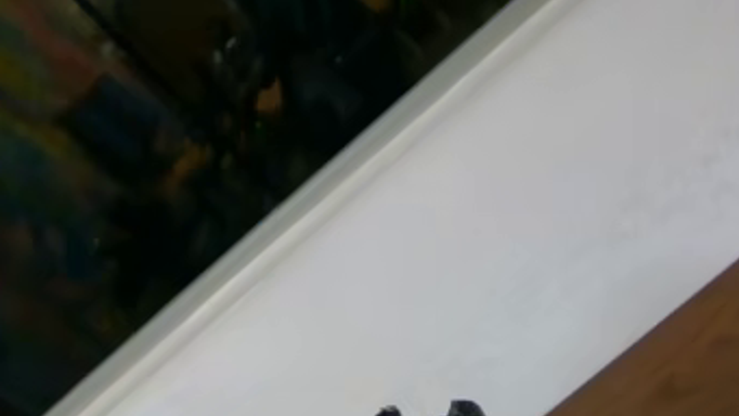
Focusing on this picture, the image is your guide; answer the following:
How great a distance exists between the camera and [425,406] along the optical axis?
73.5 cm

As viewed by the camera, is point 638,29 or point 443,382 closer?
point 638,29

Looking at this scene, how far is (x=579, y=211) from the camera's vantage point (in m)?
0.691

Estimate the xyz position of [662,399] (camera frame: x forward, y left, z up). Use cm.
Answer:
(69.3, -29.6, -19.4)

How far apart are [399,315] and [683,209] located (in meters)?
0.314

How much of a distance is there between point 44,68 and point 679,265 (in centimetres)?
117.6

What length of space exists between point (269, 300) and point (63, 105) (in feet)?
3.003

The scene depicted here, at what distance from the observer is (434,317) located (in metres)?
0.701

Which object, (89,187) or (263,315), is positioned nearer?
(263,315)

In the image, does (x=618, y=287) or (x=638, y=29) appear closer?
(x=638, y=29)

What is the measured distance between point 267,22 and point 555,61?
85.7cm

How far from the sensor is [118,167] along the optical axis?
1432mm

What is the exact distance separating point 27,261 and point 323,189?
104.3 centimetres

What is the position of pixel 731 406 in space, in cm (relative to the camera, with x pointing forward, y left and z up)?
(63.8, -34.0, -18.6)

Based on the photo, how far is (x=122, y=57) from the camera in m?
1.369

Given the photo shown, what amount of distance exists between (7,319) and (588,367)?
1232 mm

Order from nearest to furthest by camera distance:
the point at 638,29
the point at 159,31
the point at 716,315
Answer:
the point at 638,29 → the point at 716,315 → the point at 159,31

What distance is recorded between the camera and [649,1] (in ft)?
2.067

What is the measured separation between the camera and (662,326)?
75.8cm

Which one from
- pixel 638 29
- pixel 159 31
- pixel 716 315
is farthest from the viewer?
pixel 159 31

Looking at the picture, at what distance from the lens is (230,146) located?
56.98 inches

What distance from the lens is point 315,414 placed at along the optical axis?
0.715 meters

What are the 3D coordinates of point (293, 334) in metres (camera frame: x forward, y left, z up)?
(0.682, 0.072, -0.122)
